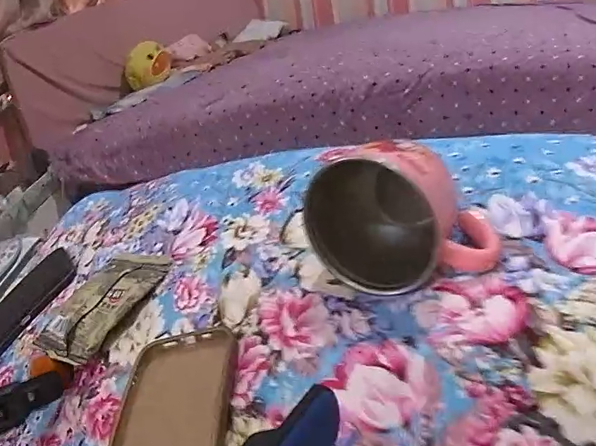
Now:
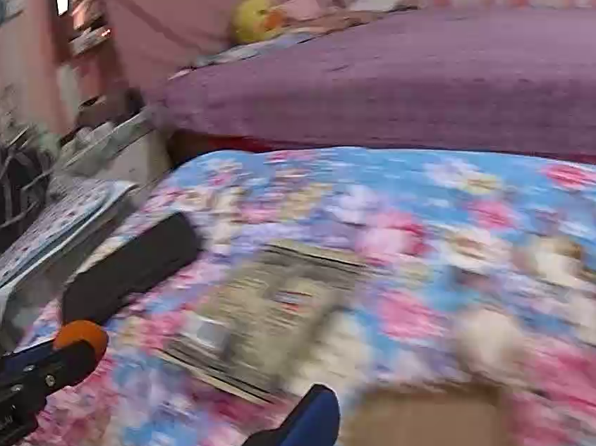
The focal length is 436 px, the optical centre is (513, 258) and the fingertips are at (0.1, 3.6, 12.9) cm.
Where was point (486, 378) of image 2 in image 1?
[225, 328]
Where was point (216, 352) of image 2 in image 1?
[63, 338]
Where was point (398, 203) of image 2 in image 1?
[205, 207]
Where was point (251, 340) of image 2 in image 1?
[83, 326]
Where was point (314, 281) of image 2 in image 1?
[134, 279]
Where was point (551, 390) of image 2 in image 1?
[268, 331]
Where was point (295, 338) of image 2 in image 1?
[109, 320]
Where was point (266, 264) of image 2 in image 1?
[107, 273]
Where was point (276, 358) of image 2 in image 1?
[94, 335]
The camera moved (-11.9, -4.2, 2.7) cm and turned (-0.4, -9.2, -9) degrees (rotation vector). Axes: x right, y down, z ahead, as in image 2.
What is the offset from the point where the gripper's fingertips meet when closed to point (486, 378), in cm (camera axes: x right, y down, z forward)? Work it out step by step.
Match in image 1: (225, 328)
Lens distortion: too large to triangulate
Depth by eye: about 20.4 cm
Right of the camera: about -1.3 cm
Down from the camera: about 5.8 cm
From the fingertips = (right, down, depth) - fingertips = (-1.3, 5.8, 20.4) - (0.1, 3.6, 12.9) = (-1.4, 2.2, 7.5) cm
Between the fingers? no
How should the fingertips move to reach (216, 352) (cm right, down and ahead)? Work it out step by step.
Match in image 1: (63, 338)
Lens distortion: too large to triangulate
Depth by eye: about 19.1 cm
Right of the camera: about -16.0 cm
Down from the camera: about 5.1 cm
From the fingertips = (right, down, depth) - fingertips = (-16.0, 5.1, 19.1) - (0.1, 3.6, 12.9) = (-16.1, 1.5, 6.2) cm
Between the fingers? no
